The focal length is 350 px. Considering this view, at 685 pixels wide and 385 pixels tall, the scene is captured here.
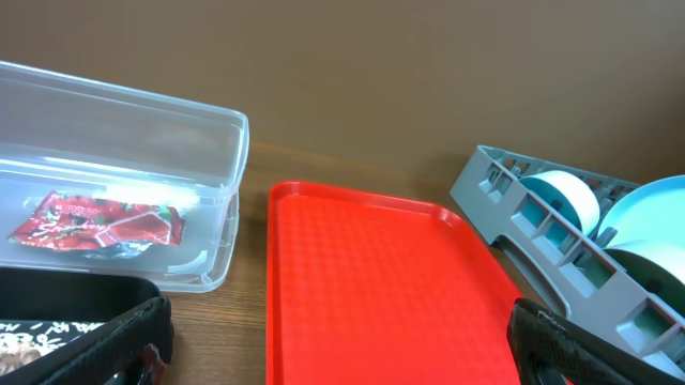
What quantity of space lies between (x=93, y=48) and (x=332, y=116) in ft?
1.201

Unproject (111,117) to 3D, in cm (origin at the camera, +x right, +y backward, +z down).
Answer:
(-25.4, -37.9, -8.5)

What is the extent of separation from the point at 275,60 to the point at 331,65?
87 millimetres

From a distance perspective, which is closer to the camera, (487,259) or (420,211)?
(487,259)

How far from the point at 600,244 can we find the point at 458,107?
30.3 centimetres

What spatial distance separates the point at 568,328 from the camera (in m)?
0.073

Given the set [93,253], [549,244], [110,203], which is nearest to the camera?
[93,253]

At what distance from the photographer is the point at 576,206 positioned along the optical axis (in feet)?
1.438

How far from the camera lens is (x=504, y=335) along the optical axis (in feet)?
1.186

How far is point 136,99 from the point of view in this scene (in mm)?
374

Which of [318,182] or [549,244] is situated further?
[318,182]

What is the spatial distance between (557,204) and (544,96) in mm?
262

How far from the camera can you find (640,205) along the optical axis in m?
0.488

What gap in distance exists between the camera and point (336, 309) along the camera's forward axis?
1.077 feet

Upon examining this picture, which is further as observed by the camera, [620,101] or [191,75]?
[620,101]

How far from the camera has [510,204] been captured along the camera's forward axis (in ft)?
1.665

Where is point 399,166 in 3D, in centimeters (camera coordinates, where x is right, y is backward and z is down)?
(10.8, -66.4, -5.3)

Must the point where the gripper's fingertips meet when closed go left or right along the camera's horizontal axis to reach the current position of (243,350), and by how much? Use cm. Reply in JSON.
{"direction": "left", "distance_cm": 7.7}

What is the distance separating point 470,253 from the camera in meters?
0.478

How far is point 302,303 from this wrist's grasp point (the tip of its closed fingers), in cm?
24.1

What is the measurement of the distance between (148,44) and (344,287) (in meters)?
0.452

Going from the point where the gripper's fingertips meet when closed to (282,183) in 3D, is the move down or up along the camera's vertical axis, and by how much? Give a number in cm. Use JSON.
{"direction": "up", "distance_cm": 4.8}

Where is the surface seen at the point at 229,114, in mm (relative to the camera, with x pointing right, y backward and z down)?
(-129, -396, -90)

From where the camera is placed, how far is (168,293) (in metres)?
0.294

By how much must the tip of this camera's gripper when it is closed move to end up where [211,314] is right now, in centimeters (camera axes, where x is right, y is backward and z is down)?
(-10.8, -19.2, 6.7)

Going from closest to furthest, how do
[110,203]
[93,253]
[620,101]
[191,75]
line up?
1. [93,253]
2. [110,203]
3. [191,75]
4. [620,101]

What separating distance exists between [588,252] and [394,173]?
13.32 inches
